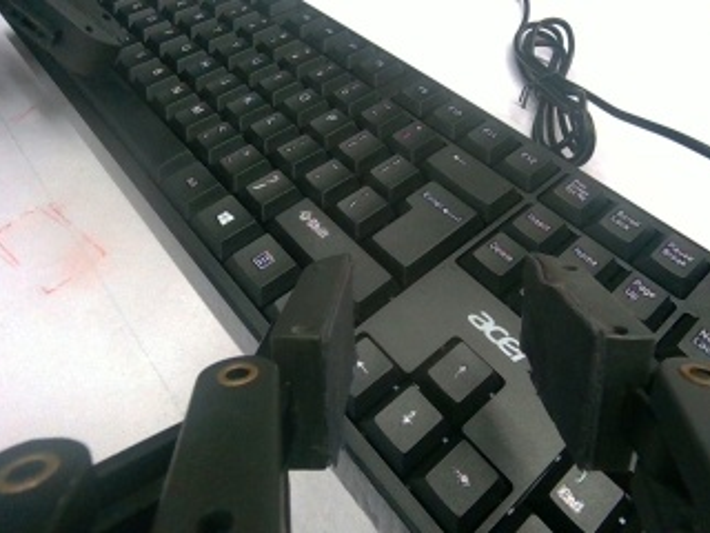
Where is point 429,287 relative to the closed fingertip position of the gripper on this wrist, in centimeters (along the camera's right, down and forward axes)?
(0.5, 0.0, 3.7)

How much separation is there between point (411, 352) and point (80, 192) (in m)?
0.157

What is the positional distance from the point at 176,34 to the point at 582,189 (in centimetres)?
20.5

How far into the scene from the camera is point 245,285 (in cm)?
15.4

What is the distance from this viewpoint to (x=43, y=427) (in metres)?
0.147

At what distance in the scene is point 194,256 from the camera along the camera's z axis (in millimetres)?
166

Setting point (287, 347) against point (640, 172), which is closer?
point (287, 347)

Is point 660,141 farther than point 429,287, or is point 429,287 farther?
point 660,141

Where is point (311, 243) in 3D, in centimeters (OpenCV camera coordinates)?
(-1.4, -0.8, 15.8)

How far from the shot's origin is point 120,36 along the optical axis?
229 millimetres

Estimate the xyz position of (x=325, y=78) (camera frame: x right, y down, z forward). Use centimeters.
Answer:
(-1.3, -8.1, 21.0)

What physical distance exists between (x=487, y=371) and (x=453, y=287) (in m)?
0.030

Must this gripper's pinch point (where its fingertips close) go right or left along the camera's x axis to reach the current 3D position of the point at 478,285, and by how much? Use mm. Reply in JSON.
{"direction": "right", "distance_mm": 20}

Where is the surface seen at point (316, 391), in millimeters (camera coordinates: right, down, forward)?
(-6, 19, 74)

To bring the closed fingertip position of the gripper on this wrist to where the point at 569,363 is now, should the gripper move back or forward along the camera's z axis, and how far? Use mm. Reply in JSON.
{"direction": "back", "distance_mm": 34}

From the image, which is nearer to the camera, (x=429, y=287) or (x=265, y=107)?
(x=429, y=287)

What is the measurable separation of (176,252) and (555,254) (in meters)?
0.133

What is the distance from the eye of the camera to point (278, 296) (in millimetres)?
152

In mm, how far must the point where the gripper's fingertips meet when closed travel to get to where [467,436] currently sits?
40

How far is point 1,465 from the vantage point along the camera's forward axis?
0.058 m

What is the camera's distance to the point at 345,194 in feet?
0.566

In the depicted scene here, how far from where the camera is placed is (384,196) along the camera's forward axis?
170 mm

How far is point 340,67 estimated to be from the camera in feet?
0.712

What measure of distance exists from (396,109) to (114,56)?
0.437 ft

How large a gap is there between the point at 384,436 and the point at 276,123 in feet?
0.425

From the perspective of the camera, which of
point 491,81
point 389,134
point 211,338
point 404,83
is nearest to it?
point 211,338

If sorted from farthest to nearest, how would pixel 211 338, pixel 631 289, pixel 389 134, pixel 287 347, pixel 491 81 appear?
pixel 491 81
pixel 389 134
pixel 211 338
pixel 631 289
pixel 287 347
